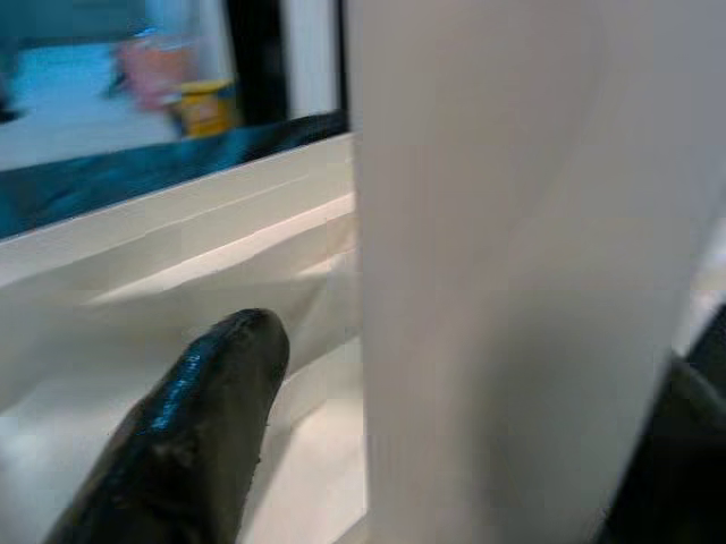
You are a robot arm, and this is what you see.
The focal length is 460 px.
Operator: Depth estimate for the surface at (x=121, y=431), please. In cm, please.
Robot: 6.2 centimeters
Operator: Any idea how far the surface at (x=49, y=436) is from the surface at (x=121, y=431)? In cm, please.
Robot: 19.6 centimeters
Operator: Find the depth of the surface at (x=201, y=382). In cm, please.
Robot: 6.6 centimeters
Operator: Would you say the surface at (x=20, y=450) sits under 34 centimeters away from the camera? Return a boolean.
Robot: true
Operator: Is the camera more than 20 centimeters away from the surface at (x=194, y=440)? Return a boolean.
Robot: false
